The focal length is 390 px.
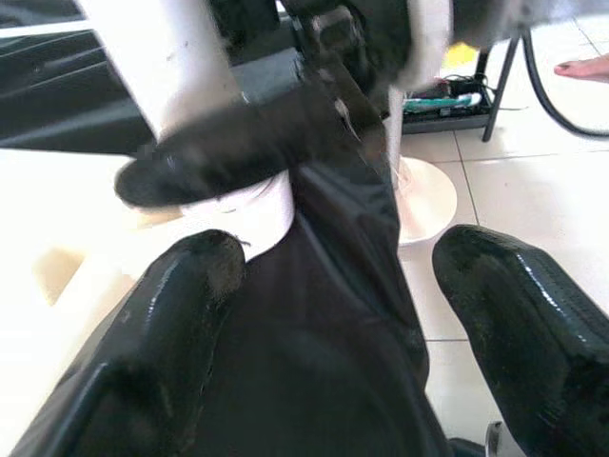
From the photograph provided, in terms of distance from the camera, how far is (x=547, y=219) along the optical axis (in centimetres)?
85.8

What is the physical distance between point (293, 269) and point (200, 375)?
118 mm

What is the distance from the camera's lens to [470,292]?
83 mm

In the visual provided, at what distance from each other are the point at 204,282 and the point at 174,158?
0.132 ft

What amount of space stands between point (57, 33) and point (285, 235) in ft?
1.180

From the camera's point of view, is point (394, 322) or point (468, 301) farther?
point (394, 322)

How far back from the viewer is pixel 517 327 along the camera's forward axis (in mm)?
67

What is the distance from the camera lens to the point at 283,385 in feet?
0.516

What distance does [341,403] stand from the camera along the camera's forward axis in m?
0.150

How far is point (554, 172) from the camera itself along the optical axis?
0.921 meters

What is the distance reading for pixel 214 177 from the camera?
10.1 centimetres

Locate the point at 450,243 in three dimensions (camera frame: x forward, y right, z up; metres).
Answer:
(0.094, 0.035, -0.004)

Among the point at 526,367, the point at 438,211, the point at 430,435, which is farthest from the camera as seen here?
the point at 438,211

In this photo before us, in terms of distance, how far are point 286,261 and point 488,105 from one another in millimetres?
958

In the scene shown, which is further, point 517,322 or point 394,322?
point 394,322

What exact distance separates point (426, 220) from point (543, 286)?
0.865 m

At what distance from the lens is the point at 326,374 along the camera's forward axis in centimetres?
15.7

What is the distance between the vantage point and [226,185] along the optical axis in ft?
0.338

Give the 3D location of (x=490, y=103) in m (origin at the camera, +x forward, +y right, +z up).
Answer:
(0.962, 0.457, 0.311)

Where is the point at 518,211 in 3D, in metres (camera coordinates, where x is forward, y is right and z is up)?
(0.880, 0.481, 0.036)

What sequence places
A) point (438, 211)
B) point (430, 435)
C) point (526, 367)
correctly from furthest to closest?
point (438, 211)
point (430, 435)
point (526, 367)

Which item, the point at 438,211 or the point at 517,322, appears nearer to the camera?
the point at 517,322
